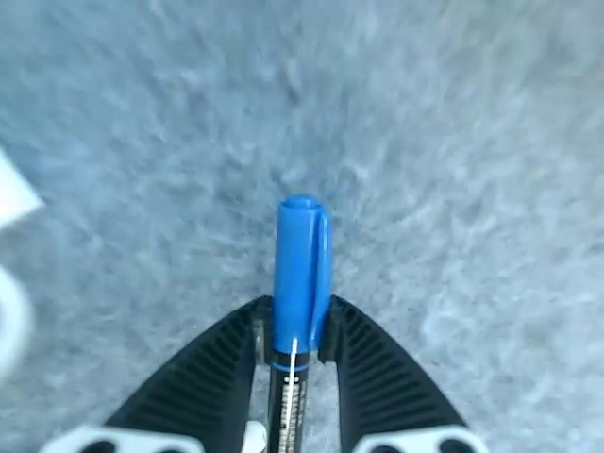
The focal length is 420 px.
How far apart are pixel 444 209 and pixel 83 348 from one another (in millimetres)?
128

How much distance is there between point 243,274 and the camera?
13.8 cm

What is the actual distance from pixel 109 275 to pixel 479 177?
120 mm

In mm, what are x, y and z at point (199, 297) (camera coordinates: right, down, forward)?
(-37, 23, 140)

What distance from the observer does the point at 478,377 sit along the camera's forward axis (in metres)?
0.149

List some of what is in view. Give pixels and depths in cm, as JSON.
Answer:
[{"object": "blue pen", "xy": [302, 264], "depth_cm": 11.5}]

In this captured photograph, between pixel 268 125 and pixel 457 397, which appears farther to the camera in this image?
pixel 457 397

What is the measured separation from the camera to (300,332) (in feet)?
0.392

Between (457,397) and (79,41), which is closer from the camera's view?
(79,41)

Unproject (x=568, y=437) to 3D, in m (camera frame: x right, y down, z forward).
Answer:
(0.094, 0.077, 0.156)

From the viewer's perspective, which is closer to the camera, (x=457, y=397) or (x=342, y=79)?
(x=342, y=79)

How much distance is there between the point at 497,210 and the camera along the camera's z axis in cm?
13.2

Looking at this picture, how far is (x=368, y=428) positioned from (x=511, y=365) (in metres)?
0.089

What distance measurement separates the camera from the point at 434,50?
118mm

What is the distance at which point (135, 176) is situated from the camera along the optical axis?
129mm

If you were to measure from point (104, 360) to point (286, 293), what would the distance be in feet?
0.250

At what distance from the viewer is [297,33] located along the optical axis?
11.6cm

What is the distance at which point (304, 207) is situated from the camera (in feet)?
0.369
